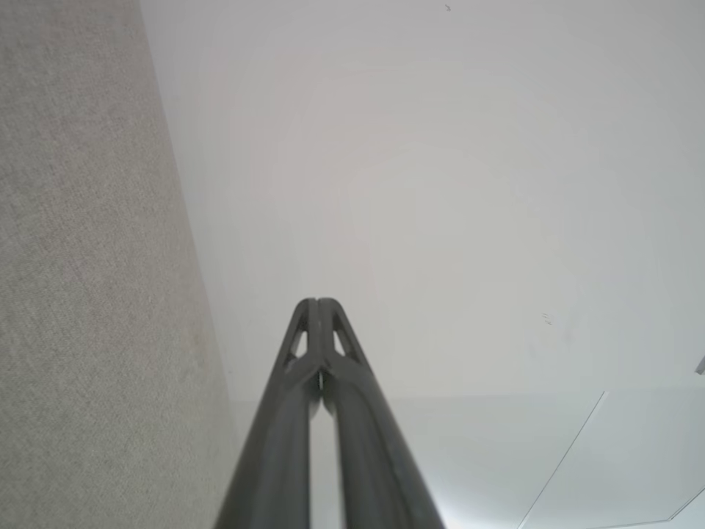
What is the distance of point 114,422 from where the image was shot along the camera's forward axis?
215 millimetres

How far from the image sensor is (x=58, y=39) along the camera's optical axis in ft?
0.581

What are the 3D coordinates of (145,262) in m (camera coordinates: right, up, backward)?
(-0.155, 0.002, -0.260)

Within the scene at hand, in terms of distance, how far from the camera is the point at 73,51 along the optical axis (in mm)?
189

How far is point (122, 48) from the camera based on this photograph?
0.786ft

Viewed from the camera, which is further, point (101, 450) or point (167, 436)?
point (167, 436)

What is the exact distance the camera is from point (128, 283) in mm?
235

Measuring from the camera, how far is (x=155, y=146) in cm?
28.5

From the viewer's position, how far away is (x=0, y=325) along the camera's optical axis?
14.2 centimetres

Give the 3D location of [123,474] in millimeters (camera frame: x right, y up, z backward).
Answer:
(-147, -137, -222)

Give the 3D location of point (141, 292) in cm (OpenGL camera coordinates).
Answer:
(-15.3, -2.0, -25.1)

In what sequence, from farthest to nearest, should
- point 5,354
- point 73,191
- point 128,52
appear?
point 128,52 > point 73,191 > point 5,354

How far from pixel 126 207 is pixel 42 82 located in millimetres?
90

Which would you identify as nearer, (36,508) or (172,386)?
(36,508)

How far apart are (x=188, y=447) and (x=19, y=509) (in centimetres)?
17.9

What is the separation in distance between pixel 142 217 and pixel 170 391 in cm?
14.4

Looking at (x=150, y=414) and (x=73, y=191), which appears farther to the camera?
(x=150, y=414)

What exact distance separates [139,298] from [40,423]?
0.101 meters

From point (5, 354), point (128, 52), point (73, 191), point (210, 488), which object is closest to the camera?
point (5, 354)

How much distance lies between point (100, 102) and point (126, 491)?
0.839 ft

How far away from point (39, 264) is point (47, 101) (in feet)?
0.284

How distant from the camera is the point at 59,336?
175mm

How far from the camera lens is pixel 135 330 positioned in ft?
0.792
